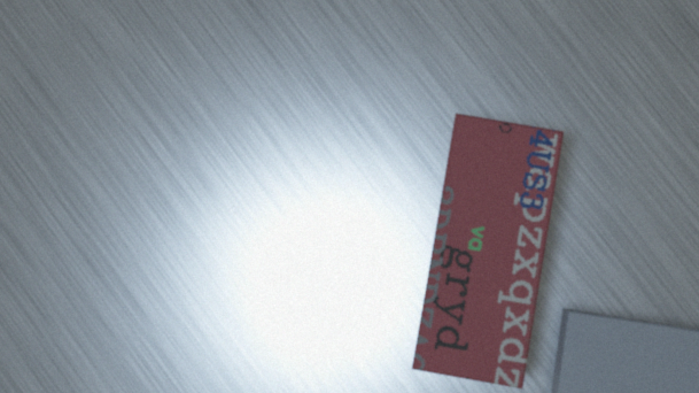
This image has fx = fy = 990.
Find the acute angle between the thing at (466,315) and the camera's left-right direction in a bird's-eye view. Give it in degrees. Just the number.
80
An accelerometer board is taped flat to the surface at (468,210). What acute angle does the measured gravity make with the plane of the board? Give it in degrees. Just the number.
90
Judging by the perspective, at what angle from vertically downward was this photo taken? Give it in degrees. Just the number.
7
